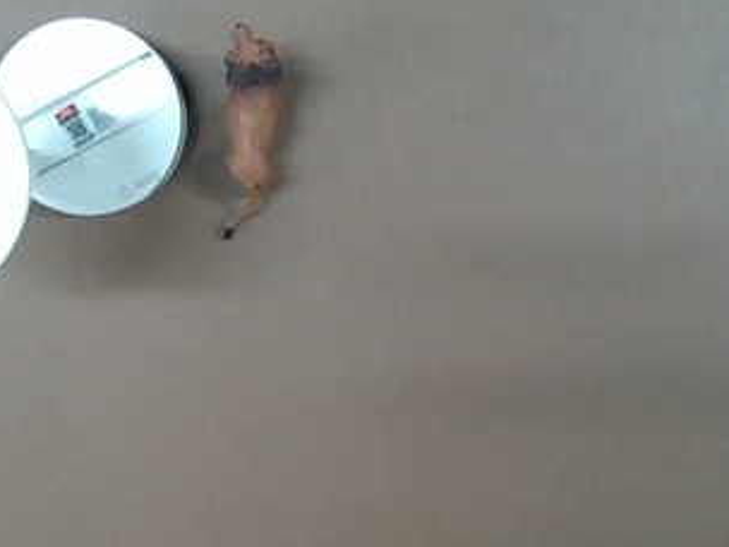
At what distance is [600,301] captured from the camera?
0.639m

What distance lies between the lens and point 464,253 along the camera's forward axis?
62.7 centimetres

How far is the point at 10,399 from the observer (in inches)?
24.20

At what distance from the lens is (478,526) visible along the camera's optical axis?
65.4cm

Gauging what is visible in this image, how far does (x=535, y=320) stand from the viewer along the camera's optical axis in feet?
2.090

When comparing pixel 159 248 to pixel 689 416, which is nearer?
pixel 159 248

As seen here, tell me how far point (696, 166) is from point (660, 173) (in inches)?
0.95

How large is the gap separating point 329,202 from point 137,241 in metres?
0.129

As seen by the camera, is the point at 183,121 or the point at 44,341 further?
the point at 44,341

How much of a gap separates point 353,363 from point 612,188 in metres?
0.207

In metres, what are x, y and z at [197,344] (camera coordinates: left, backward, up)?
(0.113, -0.620, -0.048)

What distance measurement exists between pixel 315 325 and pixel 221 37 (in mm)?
196

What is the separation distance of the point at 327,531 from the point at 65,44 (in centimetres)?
36.5

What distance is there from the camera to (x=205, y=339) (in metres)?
0.620

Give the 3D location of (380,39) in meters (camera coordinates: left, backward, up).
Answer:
(-0.009, -0.603, 0.148)

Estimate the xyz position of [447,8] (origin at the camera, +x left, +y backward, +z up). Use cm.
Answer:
(-5.1, -60.4, 16.7)

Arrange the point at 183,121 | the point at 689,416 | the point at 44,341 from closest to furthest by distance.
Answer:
the point at 183,121 < the point at 44,341 < the point at 689,416

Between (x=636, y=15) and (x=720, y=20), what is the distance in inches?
2.16

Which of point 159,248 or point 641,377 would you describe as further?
point 641,377

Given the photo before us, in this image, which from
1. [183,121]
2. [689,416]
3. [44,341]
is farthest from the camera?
[689,416]

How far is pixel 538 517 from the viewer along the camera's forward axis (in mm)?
657

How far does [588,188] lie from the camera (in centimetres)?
62.8

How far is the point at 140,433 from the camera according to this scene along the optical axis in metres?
0.625
